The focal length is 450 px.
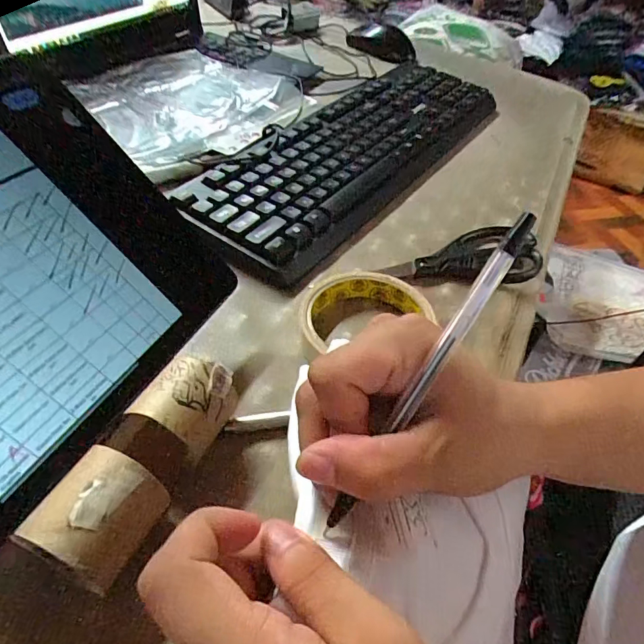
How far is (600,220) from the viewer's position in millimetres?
1988

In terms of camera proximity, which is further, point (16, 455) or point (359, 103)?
point (359, 103)

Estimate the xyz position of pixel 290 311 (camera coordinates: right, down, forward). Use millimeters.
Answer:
(-23, -8, 321)

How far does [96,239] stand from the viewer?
0.229 metres

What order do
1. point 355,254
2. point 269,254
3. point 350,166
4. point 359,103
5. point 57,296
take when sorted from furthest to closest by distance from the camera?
point 359,103 → point 350,166 → point 355,254 → point 269,254 → point 57,296

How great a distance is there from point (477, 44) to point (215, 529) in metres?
1.160

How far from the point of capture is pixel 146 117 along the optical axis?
16.86 inches

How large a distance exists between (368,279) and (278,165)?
15.8cm

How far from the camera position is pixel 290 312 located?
321 millimetres

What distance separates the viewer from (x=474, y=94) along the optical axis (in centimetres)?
55.8

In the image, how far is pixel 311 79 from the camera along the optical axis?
0.608 metres

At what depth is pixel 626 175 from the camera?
2.100 m

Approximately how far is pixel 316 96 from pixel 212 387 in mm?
481

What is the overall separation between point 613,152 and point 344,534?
244.2 cm

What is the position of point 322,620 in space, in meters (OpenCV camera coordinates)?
(0.000, 0.091, 0.136)

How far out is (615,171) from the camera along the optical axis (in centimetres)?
208.9

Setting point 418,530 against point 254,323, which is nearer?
point 418,530

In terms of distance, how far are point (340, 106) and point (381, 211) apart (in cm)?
16.1

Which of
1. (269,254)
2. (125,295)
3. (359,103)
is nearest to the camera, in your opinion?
(125,295)

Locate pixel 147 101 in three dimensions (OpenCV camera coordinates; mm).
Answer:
(-178, -225, 455)

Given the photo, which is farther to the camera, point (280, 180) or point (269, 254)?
point (280, 180)

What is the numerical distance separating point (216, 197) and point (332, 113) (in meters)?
0.196

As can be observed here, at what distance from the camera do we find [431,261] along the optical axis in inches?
14.12
